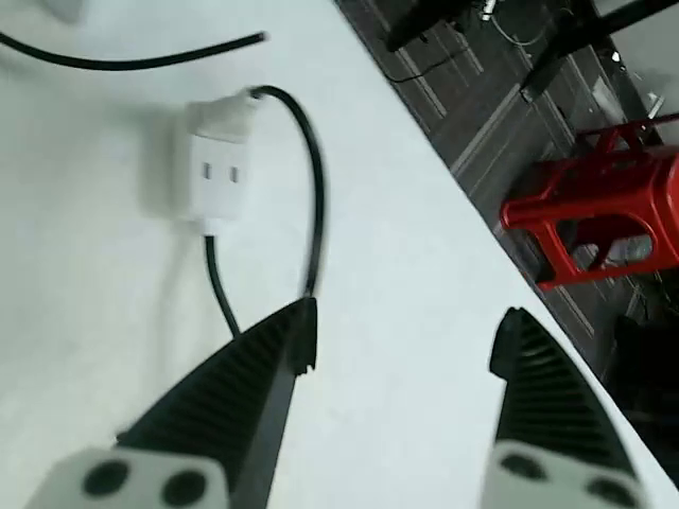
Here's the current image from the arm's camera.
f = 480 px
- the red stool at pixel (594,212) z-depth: 134.1 centimetres
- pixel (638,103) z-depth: 192.0 centimetres
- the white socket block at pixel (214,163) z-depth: 21.0 centimetres
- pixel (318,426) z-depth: 24.4 centimetres
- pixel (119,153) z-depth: 19.9 centimetres
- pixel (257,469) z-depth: 8.9 centimetres
